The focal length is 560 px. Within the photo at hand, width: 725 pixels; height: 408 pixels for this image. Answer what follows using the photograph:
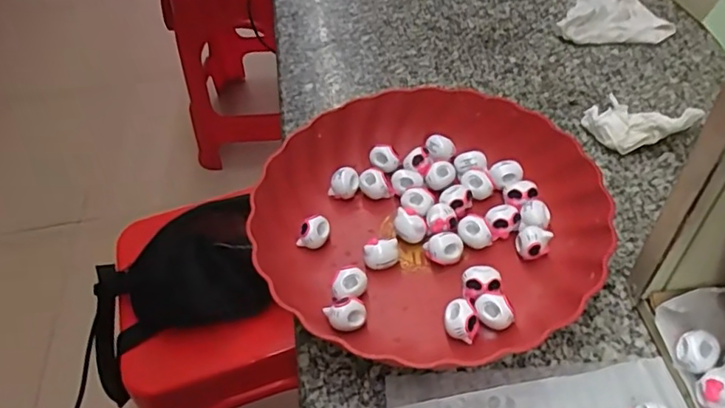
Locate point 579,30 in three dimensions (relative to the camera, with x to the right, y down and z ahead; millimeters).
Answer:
(229, -183, 594)

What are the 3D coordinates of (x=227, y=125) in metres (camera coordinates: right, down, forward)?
(-0.388, -0.227, 1.623)

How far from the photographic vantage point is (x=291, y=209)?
1.434ft

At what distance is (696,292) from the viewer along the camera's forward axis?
1.139 ft

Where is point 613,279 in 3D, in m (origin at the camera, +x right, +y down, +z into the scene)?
(0.177, 0.053, 0.397)

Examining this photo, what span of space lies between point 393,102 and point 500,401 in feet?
0.83

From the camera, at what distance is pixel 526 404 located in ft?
1.10

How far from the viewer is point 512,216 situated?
16.28 inches

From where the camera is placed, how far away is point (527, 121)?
17.97 inches

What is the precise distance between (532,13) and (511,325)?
42.1 cm

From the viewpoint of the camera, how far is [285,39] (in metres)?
0.65

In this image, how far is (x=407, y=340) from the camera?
377 mm

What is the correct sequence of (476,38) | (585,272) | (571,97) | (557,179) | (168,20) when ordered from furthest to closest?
(168,20), (476,38), (571,97), (557,179), (585,272)

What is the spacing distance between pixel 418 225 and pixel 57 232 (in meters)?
1.55

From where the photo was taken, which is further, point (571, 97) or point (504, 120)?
point (571, 97)

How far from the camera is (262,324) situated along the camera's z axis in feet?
2.23

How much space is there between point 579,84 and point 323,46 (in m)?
0.28

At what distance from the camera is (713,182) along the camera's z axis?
0.936ft

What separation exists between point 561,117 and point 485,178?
0.439 feet

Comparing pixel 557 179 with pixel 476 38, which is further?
pixel 476 38

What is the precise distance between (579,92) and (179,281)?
51.6 cm

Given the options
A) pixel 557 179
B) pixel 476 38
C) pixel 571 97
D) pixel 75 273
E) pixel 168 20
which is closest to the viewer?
pixel 557 179

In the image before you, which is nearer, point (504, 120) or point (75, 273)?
point (504, 120)
